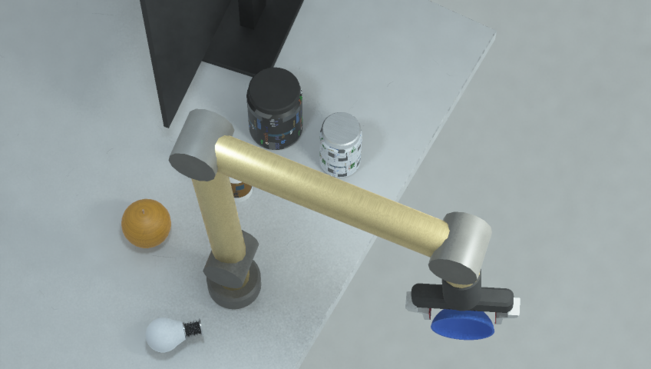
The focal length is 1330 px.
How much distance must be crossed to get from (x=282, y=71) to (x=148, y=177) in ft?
0.890

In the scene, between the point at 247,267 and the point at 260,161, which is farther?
the point at 247,267

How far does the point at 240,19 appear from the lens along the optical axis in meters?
2.191

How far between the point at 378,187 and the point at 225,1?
0.376m

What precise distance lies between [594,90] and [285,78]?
1.332 meters

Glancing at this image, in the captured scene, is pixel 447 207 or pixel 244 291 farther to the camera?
pixel 447 207

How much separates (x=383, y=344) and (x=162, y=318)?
1006 mm

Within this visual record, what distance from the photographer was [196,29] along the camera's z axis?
1976mm

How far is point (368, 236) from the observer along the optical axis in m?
2.037

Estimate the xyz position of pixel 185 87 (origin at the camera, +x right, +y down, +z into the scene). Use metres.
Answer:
(-0.213, -0.147, 2.016)

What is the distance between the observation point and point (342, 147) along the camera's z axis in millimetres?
2002

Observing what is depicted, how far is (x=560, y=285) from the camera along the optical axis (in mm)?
2920

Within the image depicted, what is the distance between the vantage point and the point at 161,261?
201.4cm

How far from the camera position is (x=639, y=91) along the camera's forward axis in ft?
10.364

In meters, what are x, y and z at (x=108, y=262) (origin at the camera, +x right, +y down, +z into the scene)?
(-0.328, 0.118, 2.012)

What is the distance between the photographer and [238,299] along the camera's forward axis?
195.0 centimetres

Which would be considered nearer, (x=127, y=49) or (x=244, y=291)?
(x=244, y=291)
